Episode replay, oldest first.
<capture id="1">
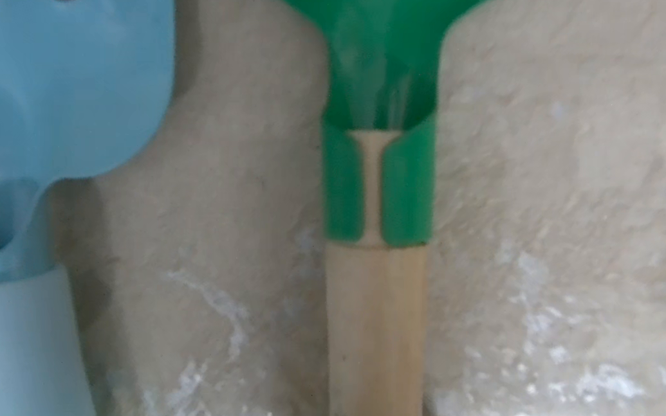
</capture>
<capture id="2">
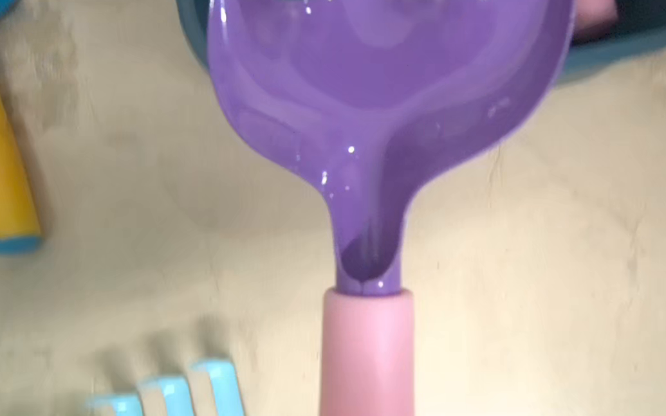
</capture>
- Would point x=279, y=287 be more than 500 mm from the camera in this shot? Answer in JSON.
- {"answer": false}
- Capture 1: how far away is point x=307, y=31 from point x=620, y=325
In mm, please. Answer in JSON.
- {"answer_mm": 81}
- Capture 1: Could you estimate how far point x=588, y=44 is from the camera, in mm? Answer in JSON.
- {"answer_mm": 75}
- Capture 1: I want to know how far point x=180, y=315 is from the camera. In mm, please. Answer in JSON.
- {"answer_mm": 90}
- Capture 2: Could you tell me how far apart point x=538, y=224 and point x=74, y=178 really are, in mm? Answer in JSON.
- {"answer_mm": 262}
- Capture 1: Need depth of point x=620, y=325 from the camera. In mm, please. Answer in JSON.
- {"answer_mm": 81}
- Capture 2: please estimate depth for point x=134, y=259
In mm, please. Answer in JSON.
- {"answer_mm": 244}
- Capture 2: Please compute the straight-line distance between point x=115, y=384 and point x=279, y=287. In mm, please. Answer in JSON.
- {"answer_mm": 97}
